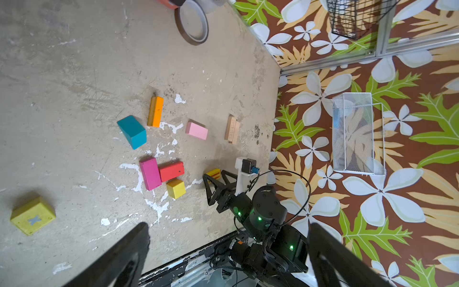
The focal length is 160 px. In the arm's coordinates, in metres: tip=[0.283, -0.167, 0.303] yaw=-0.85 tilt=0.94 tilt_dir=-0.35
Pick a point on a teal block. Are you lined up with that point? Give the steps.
Teal block: at (134, 132)
Going straight down, the gripper lands at: (96, 166)
Error right in the picture ≈ 0.053 m
Error up in the picture ≈ 0.054 m
Picture right, in the arm's axes = (cos(yaw), sin(yaw)) = (cos(-0.85), sin(-0.85)) = (0.660, -0.751)
Picture up, in the arm's axes = (-sin(yaw), cos(yaw)) = (0.751, 0.660)
Move = error right × picture right + error up × picture up = 0.053 × (0.660, -0.751) + 0.054 × (0.751, 0.660) = (0.076, -0.004) m
New position = tip + move = (0.283, -0.167) + (0.076, -0.004) = (0.359, -0.171) m
Length of the move = √(0.076² + (-0.004)²) = 0.076 m
Lined up (within 0.02 m)? 0.076 ≥ 0.02, so no
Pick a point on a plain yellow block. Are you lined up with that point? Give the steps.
Plain yellow block: at (176, 185)
Going straight down, the gripper lands at: (96, 166)
Error right in the picture ≈ 0.136 m
Error up in the picture ≈ -0.061 m
Picture right, in the arm's axes = (cos(yaw), sin(yaw)) = (cos(-0.85), sin(-0.85)) = (0.660, -0.751)
Picture up, in the arm's axes = (-sin(yaw), cos(yaw)) = (0.751, 0.660)
Move = error right × picture right + error up × picture up = 0.136 × (0.660, -0.751) + (-0.061) × (0.751, 0.660) = (0.044, -0.142) m
New position = tip + move = (0.283, -0.167) + (0.044, -0.142) = (0.327, -0.309) m
Length of the move = √(0.044² + (-0.142)²) = 0.149 m
Lined up (within 0.02 m)? 0.149 ≥ 0.02, so no
